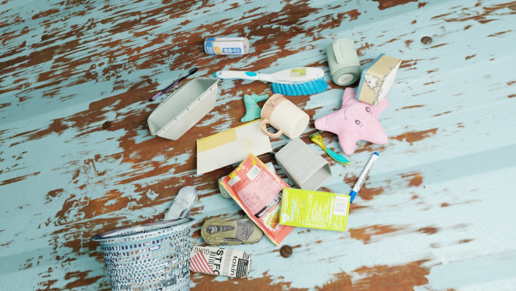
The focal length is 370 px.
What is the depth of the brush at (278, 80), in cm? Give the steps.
Edges: (213, 76), (323, 71)
Real size across the view ≈ 31.3 cm
Size in the image = √((323 − 213)² + (76 − 71)²) = 110 px
Depth = focal length × real size / size in the image = 370 × 31.3 / 110 = 105.3 cm
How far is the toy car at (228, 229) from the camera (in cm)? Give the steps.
Edges: (201, 234), (262, 230)
Real size across the view ≈ 15.2 cm
Size in the image = √((262 − 201)² + (234 − 230)²) = 61 px
Depth = focal length × real size / size in the image = 370 × 15.2 / 61 = 92.2 cm
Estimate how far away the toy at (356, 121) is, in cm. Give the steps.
Edges: (314, 124), (380, 124)
Real size across the view ≈ 17.0 cm
Size in the image = 380 − 314 = 66 px
Depth = focal length × real size / size in the image = 370 × 17.0 / 66 = 95.3 cm
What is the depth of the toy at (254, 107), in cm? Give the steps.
Edges: (252, 93), (252, 120)
Real size across the view ≈ 7.7 cm
Size in the image = 120 − 93 = 27 px
Depth = focal length × real size / size in the image = 370 × 7.7 / 27 = 105.5 cm
